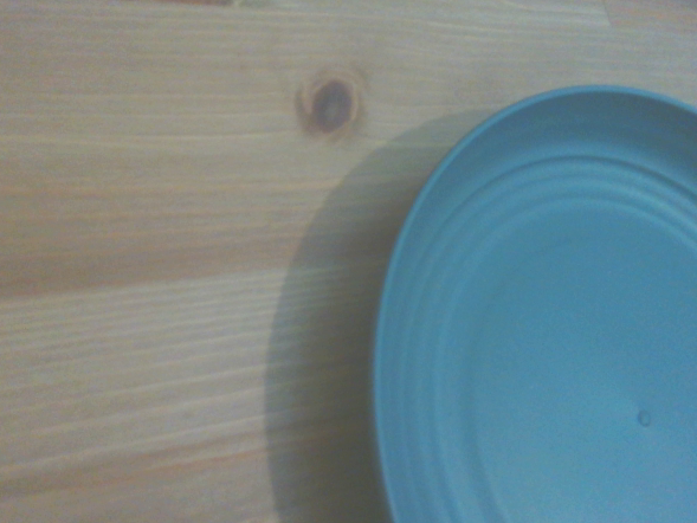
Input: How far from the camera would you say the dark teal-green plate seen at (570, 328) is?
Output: Roughly 0.215 metres
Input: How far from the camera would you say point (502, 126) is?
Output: Roughly 0.203 metres
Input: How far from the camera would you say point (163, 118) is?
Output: Roughly 0.194 metres
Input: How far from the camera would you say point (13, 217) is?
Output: Roughly 0.170 metres
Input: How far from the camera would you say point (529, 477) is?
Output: Roughly 0.192 metres
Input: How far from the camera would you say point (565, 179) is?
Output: Roughly 0.226 metres
